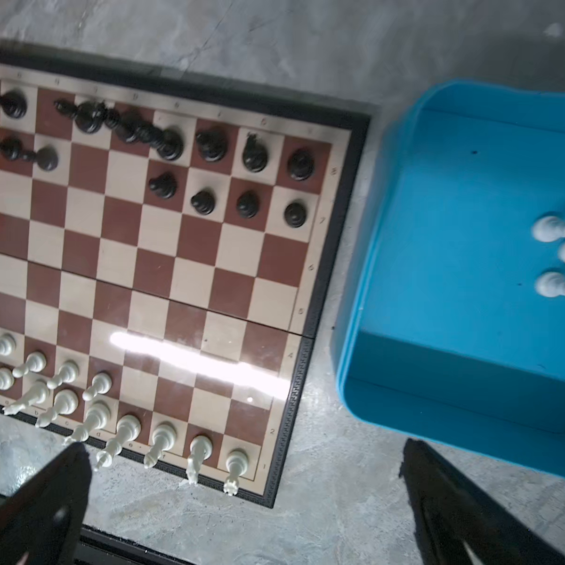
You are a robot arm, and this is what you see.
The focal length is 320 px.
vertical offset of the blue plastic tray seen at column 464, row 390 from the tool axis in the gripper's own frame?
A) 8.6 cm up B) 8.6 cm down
B
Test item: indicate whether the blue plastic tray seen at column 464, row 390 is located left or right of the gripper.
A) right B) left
A
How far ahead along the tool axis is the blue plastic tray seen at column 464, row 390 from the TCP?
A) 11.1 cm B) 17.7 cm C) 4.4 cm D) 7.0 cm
A
